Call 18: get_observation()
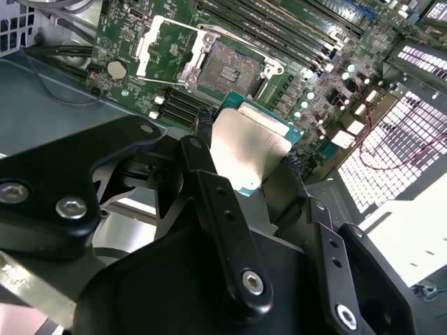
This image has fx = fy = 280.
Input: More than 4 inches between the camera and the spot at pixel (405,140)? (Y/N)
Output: Y.
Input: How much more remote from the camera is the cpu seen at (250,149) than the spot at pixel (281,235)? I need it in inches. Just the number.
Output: 0.9
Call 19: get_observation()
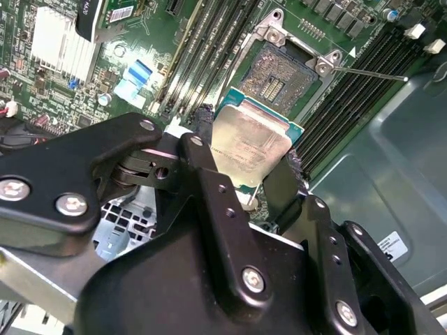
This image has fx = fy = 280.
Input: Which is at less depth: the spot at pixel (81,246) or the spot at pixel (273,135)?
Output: spot at pixel (81,246)
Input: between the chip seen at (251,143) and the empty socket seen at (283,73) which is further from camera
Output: empty socket
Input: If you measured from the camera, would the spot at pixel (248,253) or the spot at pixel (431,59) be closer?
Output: spot at pixel (248,253)
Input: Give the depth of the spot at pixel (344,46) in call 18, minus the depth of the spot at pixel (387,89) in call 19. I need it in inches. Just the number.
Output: 2.6
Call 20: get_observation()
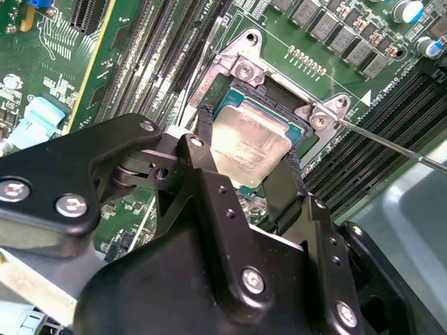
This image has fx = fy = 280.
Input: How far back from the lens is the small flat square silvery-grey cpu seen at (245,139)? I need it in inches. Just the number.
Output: 5.5
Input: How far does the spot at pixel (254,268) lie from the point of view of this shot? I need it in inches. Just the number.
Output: 2.5
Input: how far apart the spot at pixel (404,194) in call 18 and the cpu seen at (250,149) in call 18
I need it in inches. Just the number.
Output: 6.6
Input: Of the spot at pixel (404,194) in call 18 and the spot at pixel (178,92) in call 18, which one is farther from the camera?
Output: spot at pixel (178,92) in call 18
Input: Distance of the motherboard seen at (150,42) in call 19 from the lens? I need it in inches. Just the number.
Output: 8.5
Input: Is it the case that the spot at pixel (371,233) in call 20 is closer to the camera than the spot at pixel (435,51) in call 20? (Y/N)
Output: N.
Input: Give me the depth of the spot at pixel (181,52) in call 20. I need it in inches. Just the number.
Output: 5.1
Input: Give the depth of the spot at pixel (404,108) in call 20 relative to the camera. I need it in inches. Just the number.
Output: 5.4
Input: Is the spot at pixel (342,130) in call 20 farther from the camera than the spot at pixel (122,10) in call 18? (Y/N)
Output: N.
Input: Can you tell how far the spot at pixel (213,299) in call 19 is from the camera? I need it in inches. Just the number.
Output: 2.4
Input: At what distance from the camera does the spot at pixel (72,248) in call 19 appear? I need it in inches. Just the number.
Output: 2.4
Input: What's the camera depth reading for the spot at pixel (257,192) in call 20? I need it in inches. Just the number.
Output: 6.7
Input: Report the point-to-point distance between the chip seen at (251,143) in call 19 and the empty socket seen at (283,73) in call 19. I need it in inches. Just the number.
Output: 4.1
